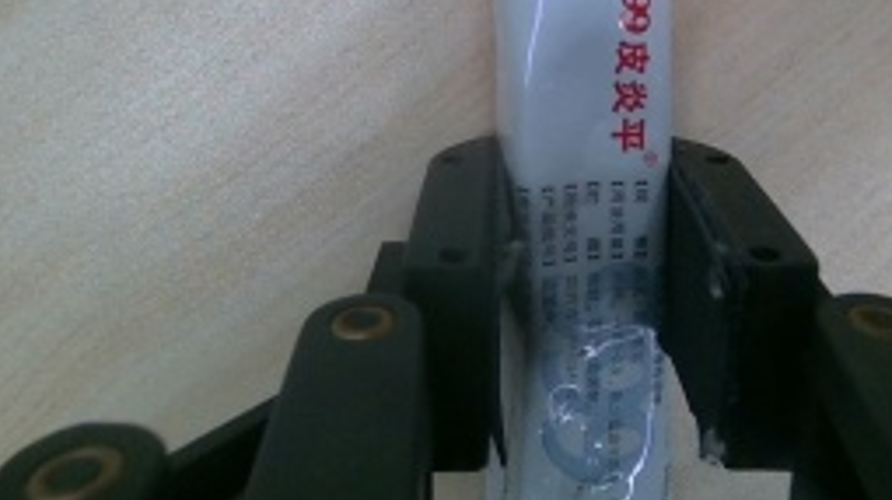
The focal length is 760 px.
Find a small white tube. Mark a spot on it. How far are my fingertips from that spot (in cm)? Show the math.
Where the fingertips would meet: pixel (572, 204), depth ≈ 11.4 cm
Small white tube: pixel (575, 494), depth ≈ 9.4 cm
Ahead = object depth - fingertip depth = 9.4 - 11.4 = -2.0 cm
Right of the fingertips ≈ -0.1 cm
Down from the fingertips ≈ 3.5 cm
Straight-line distance = √(ahead² + right² + down²) = √((-2.0)² + (-0.1)² + 3.5²) = 4.0 cm
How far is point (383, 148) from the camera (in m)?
0.108
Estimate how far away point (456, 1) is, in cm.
10.5
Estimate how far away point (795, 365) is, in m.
0.076
